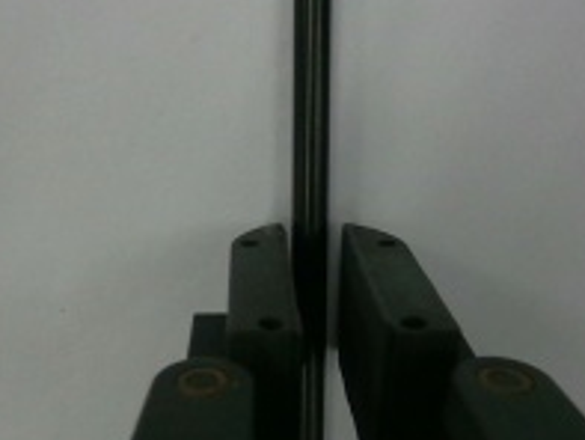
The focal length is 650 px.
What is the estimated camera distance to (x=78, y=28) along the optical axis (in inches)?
4.23

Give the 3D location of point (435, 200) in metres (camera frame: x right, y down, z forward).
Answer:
(0.025, -0.003, 0.114)

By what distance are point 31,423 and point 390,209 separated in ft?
0.256

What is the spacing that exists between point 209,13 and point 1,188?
0.047m

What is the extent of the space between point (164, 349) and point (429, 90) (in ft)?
0.215

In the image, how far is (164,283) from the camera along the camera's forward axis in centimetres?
11.5

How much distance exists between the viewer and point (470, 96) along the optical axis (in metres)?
0.111

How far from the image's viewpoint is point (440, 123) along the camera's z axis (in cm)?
11.1

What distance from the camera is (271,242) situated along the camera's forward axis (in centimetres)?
9.4

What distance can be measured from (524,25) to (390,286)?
0.184ft

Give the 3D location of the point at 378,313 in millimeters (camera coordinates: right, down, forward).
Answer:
(10, 11, 76)

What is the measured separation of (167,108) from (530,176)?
0.063 metres

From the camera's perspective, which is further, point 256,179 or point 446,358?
point 256,179

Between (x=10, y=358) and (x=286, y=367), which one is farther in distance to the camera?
(x=10, y=358)

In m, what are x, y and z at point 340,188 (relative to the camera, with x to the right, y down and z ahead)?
(0.008, -0.005, 0.111)

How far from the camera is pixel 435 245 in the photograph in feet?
0.377

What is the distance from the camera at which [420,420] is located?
0.073 metres

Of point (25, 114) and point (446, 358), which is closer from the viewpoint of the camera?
point (446, 358)

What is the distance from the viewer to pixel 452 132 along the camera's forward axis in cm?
11.2

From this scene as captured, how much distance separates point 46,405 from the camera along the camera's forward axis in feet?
0.389

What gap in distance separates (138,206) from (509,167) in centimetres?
6.5
